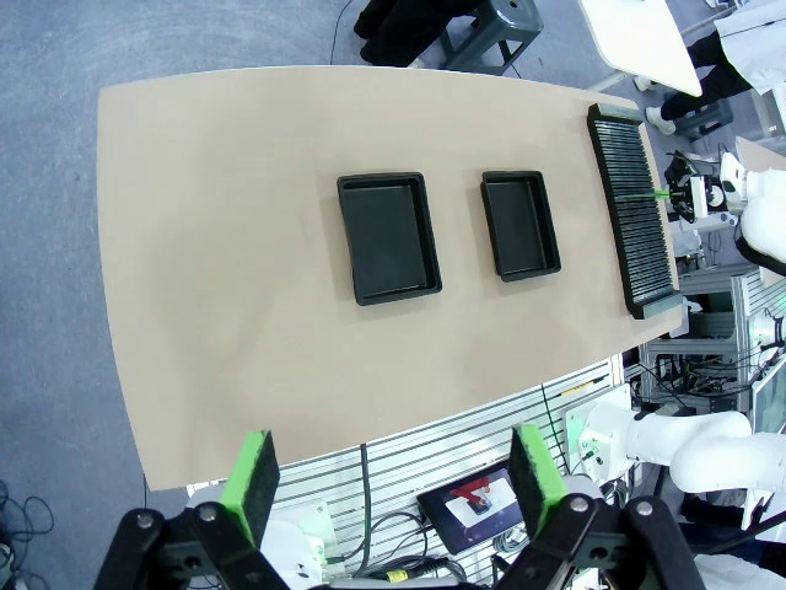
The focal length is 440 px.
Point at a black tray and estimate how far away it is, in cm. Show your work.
Pixel: (383, 205)
Edge pixels: (379, 175), (399, 298)
Size in pixels = √((399 - 379)² + (298 - 175)²) = 125 px
Real size ≈ 18.8 cm
Depth = focal length × real size / size in pixels = 440 × 18.8 / 125 = 66.2 cm
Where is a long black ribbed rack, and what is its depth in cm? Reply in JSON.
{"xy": [651, 294], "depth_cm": 88.9}
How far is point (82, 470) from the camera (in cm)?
115.6
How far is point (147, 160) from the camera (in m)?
0.54
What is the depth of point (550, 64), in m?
2.04
